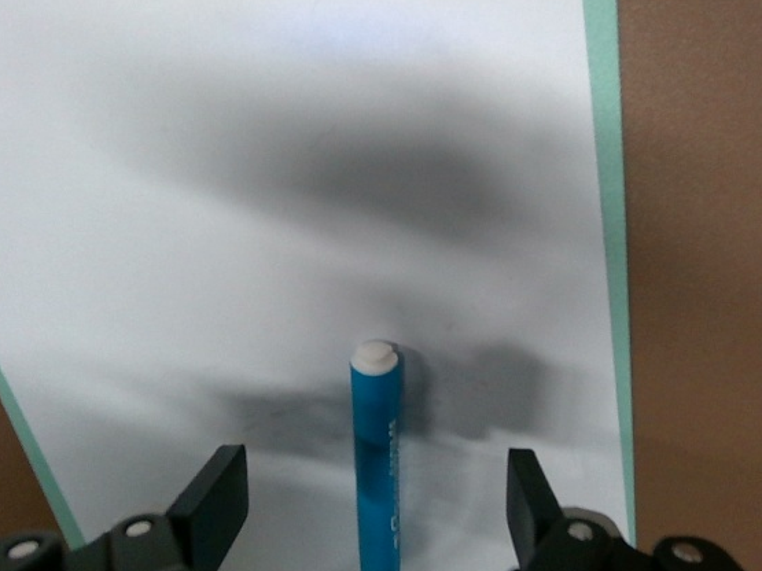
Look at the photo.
Relative to where the jaws point in the wrist view, the blue marker is 11 millimetres down.
The lateral shift required before the jaws line up with the blue marker is 2 millimetres to the left.
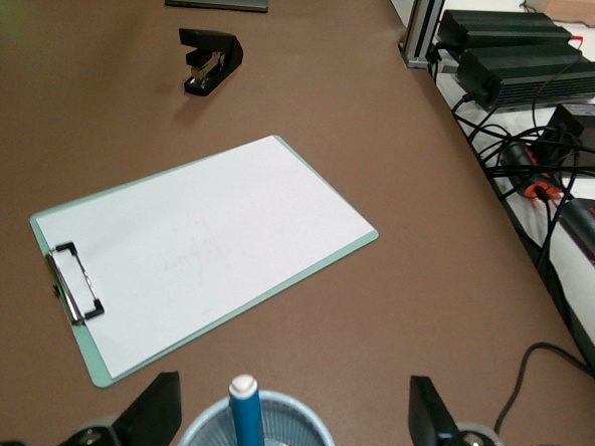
Relative to where the jaws point in the wrist view, the blue marker is 45 millimetres down.
The lateral shift required before the jaws line up with the blue marker is 32 millimetres to the left.
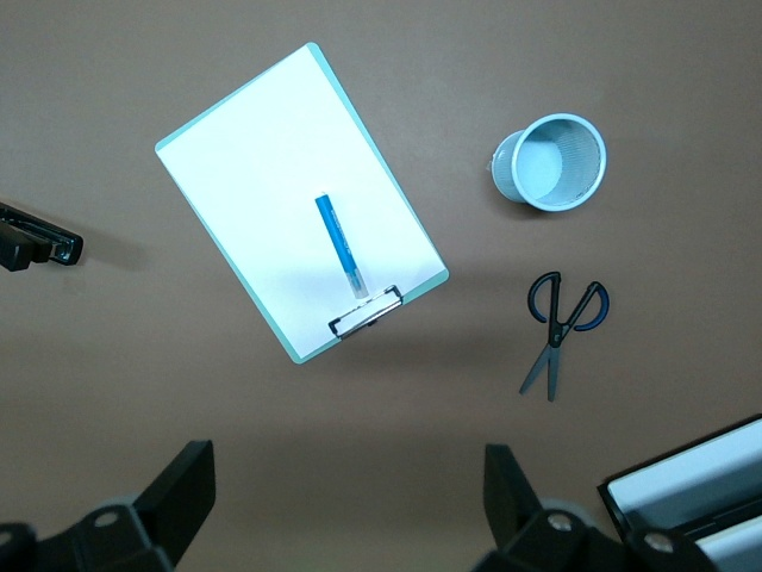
Relative to where the jaws point in the wrist view, the white clipboard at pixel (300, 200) is 118 millimetres up.
The lateral shift required before the jaws line up with the blue marker is 37 millimetres to the left.
